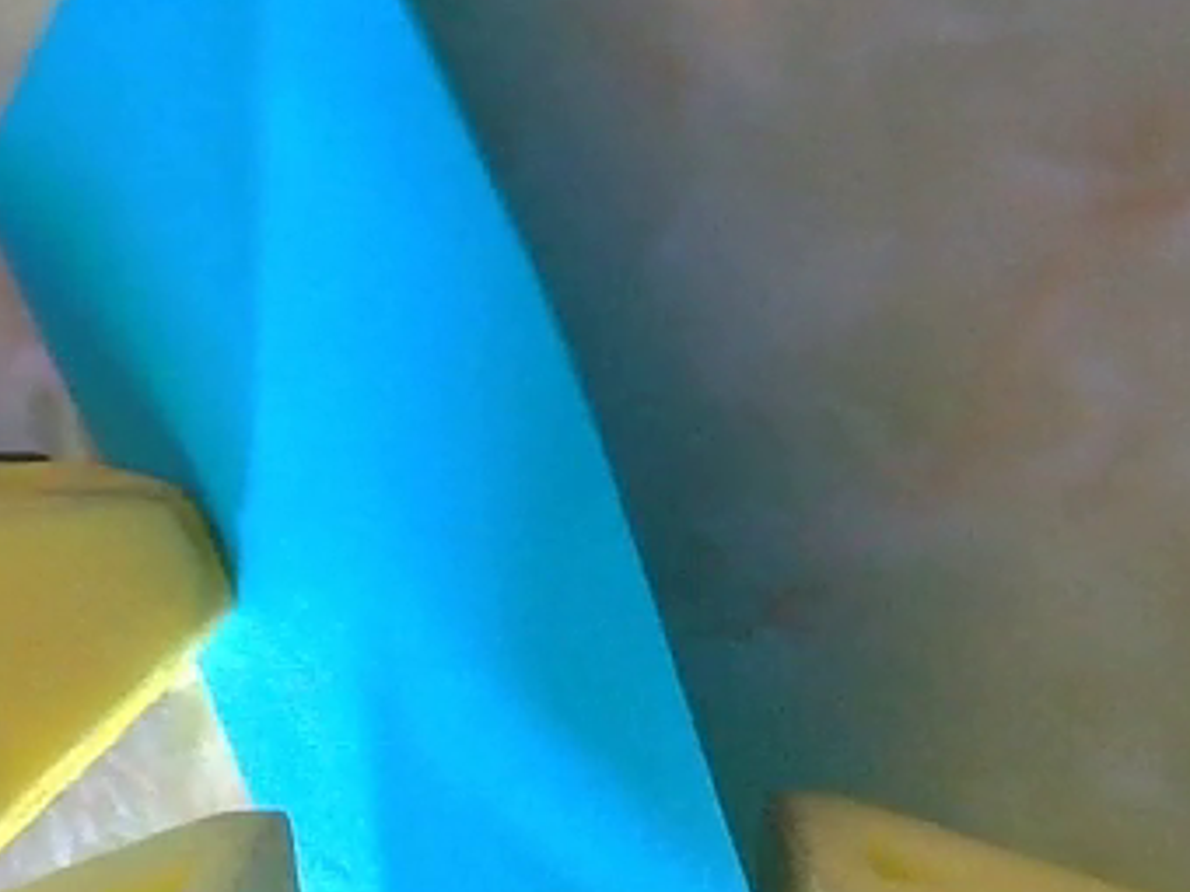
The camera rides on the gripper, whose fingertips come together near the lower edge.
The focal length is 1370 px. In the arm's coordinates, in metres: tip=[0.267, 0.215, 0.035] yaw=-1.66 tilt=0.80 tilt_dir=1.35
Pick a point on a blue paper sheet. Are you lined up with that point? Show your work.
Blue paper sheet: at (253, 225)
Where the gripper would land if lowered straight down: (618, 798)
Gap right in the picture ≈ -0.042 m
Gap up in the picture ≈ 0.036 m
Picture right, in the arm's axes = (cos(yaw), sin(yaw)) = (cos(-1.66), sin(-1.66)) = (-0.089, -0.996)
Picture up, in the arm's axes = (-sin(yaw), cos(yaw)) = (0.996, -0.089)
Move = gap right * picture right + gap up * picture up = -0.042 * (-0.089, -0.996) + 0.036 * (0.996, -0.089) = (0.040, 0.039) m
New position = tip + move = (0.267, 0.215) + (0.040, 0.039) = (0.307, 0.254) m
Distance to move = sqrt(0.040^2 + 0.039^2) = 0.056 m
Lined up (within 0.02 m)? 0.056 >= 0.02, so no
